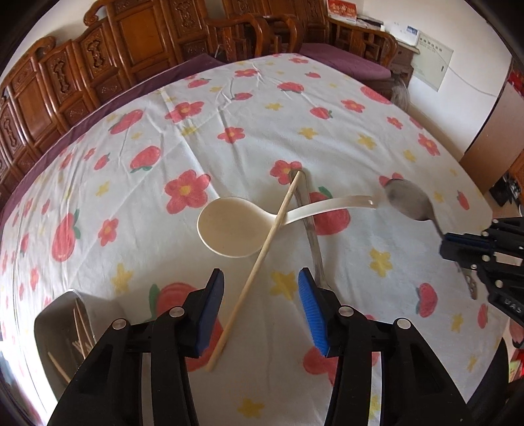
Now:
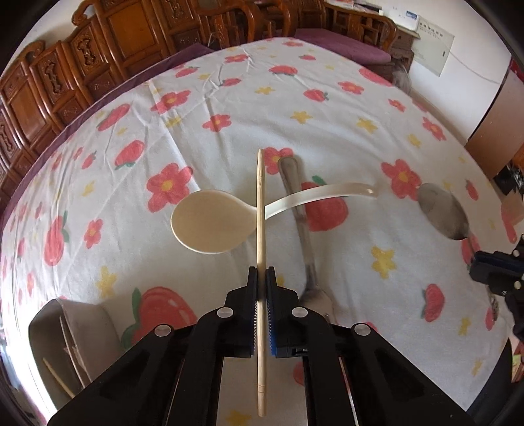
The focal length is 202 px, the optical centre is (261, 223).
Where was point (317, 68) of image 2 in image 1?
[322, 86]
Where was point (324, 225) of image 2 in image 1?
[329, 230]
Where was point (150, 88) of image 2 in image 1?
[162, 96]
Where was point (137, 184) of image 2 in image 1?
[155, 187]
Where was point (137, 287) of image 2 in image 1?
[155, 283]
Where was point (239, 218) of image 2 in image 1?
[258, 225]
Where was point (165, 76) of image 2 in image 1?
[177, 86]
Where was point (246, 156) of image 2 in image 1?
[260, 167]
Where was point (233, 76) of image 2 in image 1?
[245, 90]
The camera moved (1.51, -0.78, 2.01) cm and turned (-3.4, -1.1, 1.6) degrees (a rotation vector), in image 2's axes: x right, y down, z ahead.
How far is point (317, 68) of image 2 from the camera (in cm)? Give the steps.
In image 1: (322, 86)
Lens distortion: too large to triangulate
Depth by eye ≈ 27.6 cm
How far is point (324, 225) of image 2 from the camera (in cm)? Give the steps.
In image 1: (329, 230)
Lens distortion: small
With the camera's turn undone = (329, 230) rotated by (3.4, 1.1, -1.6) degrees = (333, 216)
Disparity in x = 333 - 324 = 9 px, too small to triangulate
Depth by eye ≈ 15.7 cm
